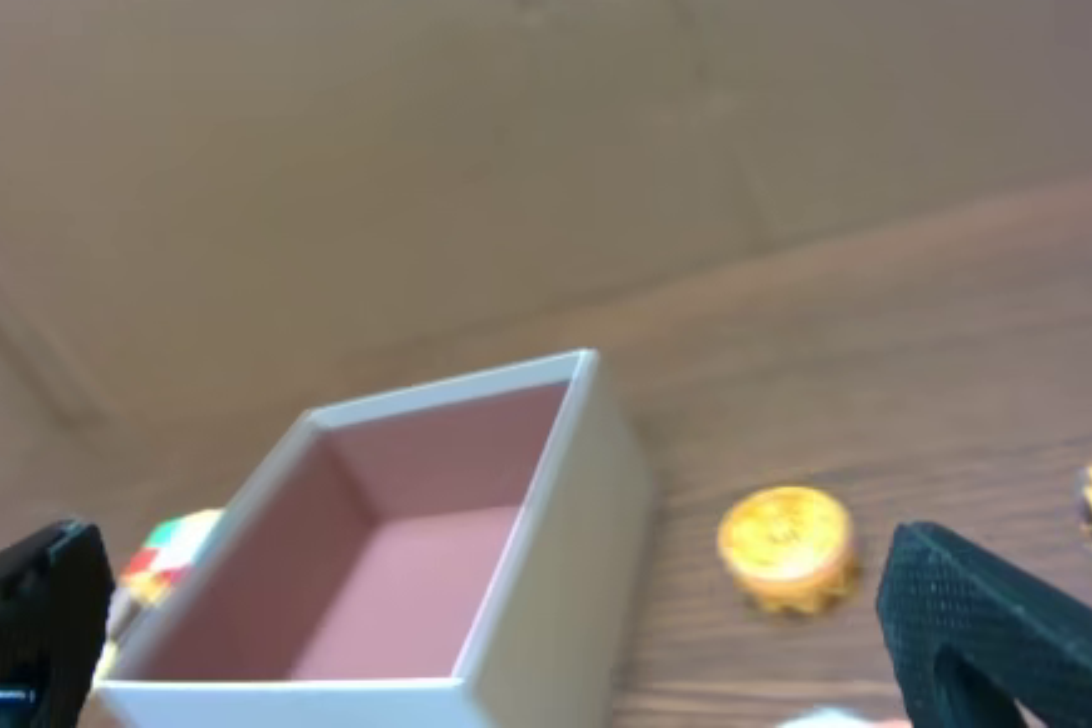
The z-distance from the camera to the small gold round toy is 33.7 centimeters.
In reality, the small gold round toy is 5.1 centimeters wide.
